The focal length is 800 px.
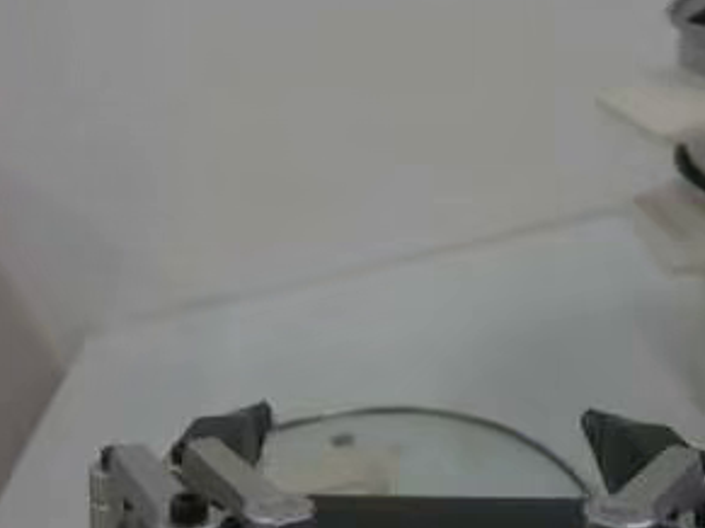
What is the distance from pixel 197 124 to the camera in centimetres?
65.3

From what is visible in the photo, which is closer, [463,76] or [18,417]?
[463,76]

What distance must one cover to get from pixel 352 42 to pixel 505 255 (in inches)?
8.48

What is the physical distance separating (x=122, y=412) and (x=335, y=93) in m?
0.293

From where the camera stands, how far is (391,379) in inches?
21.39

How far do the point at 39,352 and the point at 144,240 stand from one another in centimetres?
14.8

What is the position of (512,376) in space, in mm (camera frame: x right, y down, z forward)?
(104, 72, 515)

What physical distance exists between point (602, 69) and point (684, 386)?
293 millimetres

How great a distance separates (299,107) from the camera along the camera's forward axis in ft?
2.129

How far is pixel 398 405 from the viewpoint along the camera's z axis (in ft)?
1.694

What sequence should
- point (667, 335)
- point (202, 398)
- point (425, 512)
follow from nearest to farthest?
1. point (425, 512)
2. point (667, 335)
3. point (202, 398)

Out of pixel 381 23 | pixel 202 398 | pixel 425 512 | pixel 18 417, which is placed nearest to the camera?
pixel 425 512

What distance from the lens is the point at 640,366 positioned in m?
0.492

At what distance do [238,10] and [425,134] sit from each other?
0.179m

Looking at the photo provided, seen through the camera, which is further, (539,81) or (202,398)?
(539,81)

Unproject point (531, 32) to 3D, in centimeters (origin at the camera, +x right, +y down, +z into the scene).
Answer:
(14.5, -18.7, 63.0)

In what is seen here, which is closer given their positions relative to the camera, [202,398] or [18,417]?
[202,398]

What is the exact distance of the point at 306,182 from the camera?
0.675 metres

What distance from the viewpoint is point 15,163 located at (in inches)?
26.14

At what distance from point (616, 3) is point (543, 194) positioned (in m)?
0.169

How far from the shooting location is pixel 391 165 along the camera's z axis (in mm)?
671

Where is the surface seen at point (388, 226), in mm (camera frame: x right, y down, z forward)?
(32, -33, 693)

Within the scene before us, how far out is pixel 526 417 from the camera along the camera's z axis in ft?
1.560
